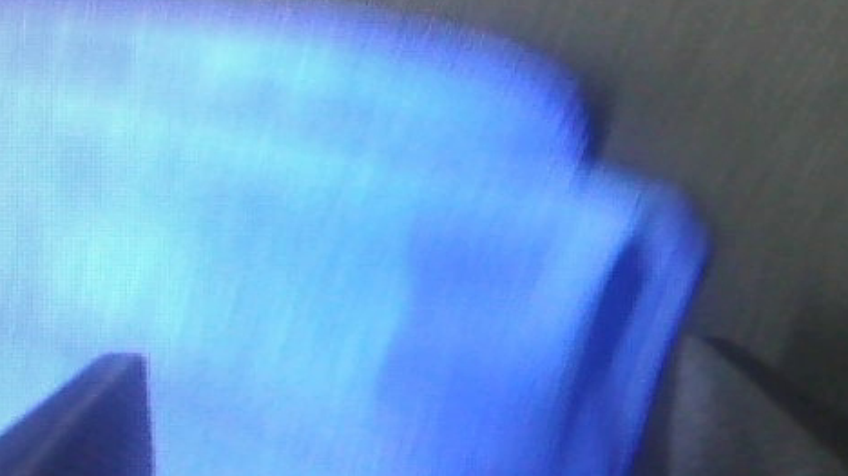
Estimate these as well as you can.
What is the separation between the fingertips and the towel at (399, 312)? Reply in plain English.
The fingertips are 4.6 centimeters from the towel.

